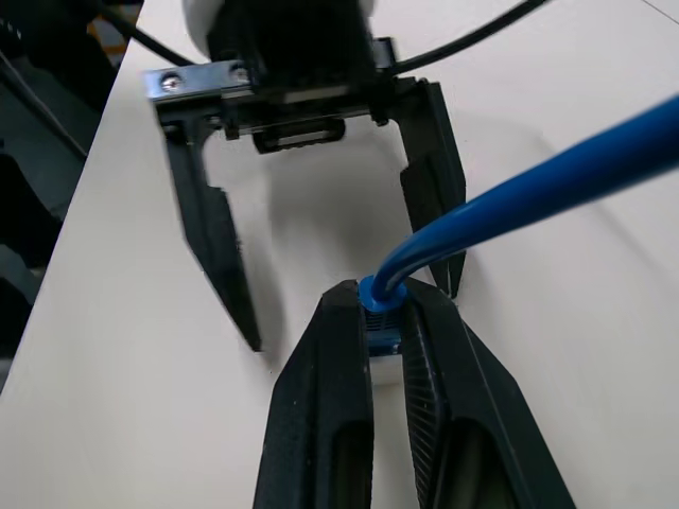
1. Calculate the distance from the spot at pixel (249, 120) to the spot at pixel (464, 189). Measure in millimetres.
My estimate is 75 millimetres.
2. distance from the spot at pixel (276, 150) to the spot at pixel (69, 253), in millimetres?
I'd say 103 millimetres.
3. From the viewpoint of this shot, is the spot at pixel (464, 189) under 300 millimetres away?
yes
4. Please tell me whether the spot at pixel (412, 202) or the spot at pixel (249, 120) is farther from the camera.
The spot at pixel (412, 202).
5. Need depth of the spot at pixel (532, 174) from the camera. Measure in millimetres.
It's 47 millimetres away.
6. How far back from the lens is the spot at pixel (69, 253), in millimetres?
The spot at pixel (69, 253) sits about 181 millimetres away.
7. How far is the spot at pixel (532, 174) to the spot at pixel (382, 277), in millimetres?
Straight line: 34 millimetres.
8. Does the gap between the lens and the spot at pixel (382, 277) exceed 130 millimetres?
no
